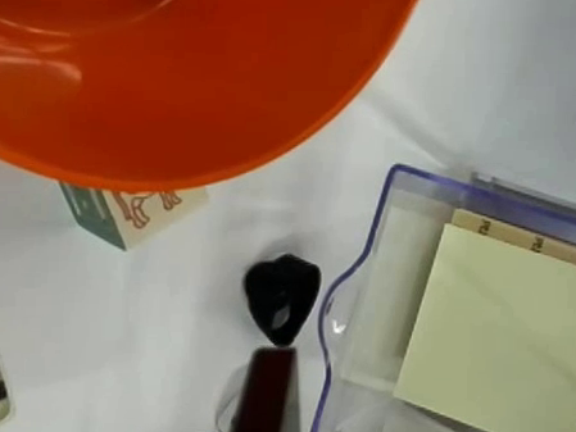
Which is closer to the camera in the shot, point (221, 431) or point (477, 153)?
point (221, 431)

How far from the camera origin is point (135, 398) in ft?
1.09

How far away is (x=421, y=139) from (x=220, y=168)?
162mm

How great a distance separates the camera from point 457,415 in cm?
38.7

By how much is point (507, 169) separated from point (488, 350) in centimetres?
9.4

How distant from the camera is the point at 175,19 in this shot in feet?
0.95

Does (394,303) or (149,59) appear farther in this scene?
(394,303)

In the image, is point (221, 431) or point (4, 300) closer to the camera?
point (4, 300)

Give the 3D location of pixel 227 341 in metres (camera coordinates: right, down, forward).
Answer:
(-0.022, 0.047, 0.353)

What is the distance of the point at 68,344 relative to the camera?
31.1cm

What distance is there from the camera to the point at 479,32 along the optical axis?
389 mm

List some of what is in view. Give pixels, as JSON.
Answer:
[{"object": "clear case", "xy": [397, 424]}]

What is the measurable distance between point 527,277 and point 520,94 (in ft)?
0.31

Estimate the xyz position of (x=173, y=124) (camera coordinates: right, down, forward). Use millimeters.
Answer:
(-30, -24, 256)

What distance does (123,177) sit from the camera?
0.751 feet

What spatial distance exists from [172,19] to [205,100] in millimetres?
37

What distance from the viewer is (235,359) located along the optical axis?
357 mm

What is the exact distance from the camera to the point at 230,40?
0.28 metres
